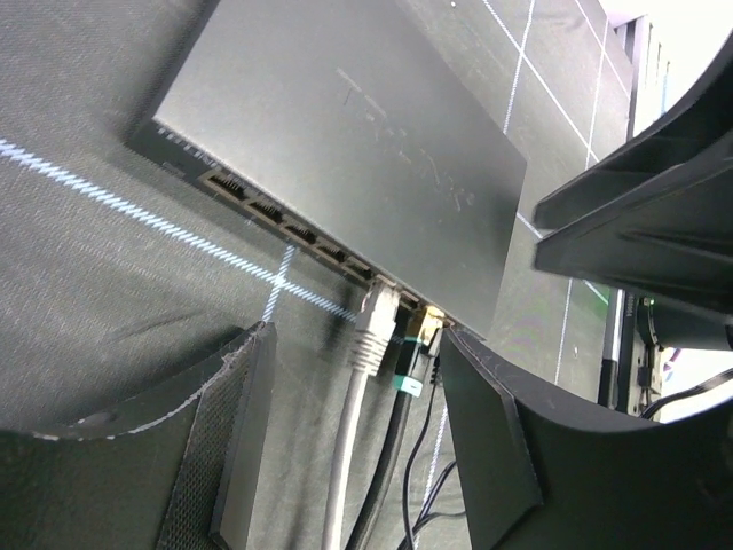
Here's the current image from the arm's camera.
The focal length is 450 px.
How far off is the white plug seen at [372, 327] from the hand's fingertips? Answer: About 2.0 cm.
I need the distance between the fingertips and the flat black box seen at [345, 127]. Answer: Roughly 6.9 cm.
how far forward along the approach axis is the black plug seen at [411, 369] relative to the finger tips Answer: Around 0.6 cm forward.
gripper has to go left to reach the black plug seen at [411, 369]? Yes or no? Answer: No
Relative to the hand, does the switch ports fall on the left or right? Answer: Confirmed: left.
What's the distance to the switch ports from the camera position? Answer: Maybe 15.2 cm.
